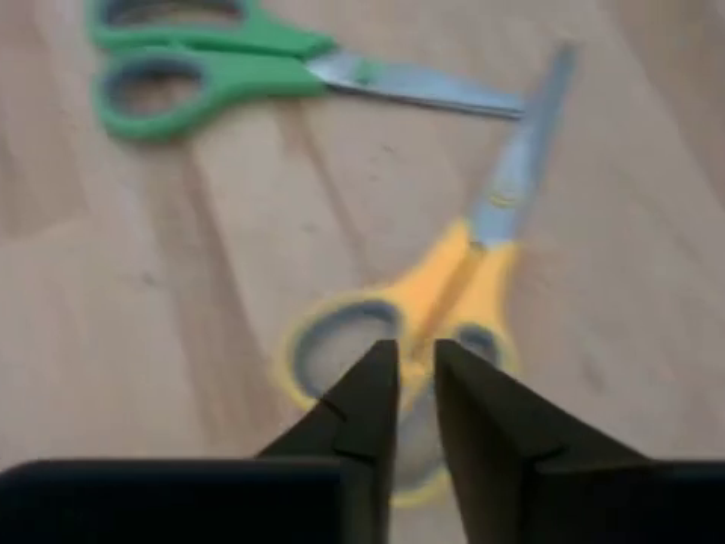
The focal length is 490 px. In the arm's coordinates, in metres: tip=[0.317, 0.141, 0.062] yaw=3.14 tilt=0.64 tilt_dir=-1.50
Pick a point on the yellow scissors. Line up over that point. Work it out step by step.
Yellow scissors: pixel (440, 302)
Spot straight below the gripper: (405, 378)
Error right in the picture ≈ 0.012 m
Error up in the picture ≈ 0.026 m
Picture right, in the arm's axes = (cos(yaw), sin(yaw)) = (cos(3.14), sin(3.14)) = (-1.000, 0.002)
Picture up, in the arm's axes = (-sin(yaw), cos(yaw)) = (-0.002, -1.000)
Move = error right × picture right + error up × picture up = 0.012 × (-1.000, 0.002) + 0.026 × (-0.002, -1.000) = (-0.012, -0.026) m
New position = tip + move = (0.317, 0.141) + (-0.012, -0.026) = (0.305, 0.115) m
Length of the move = √((-0.012)² + (-0.026)²) = 0.029 m
Lined up already (within 0.02 m)? 0.029 ≥ 0.02, so no
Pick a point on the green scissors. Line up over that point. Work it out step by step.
Green scissors: pixel (254, 58)
Spot straight below the gripper: (405, 378)
Error right in the picture ≈ -0.058 m
Error up in the picture ≈ 0.124 m
Picture right, in the arm's axes = (cos(yaw), sin(yaw)) = (cos(3.14), sin(3.14)) = (-1.000, 0.002)
Picture up, in the arm's axes = (-sin(yaw), cos(yaw)) = (-0.002, -1.000)
Move = error right × picture right + error up × picture up = -0.058 × (-1.000, 0.002) + 0.124 × (-0.002, -1.000) = (0.058, -0.124) m
New position = tip + move = (0.317, 0.141) + (0.058, -0.124) = (0.375, 0.017) m
Length of the move = √(0.058² + (-0.124)²) = 0.137 m
Lined up already (within 0.02 m)? 0.137 ≥ 0.02, so no
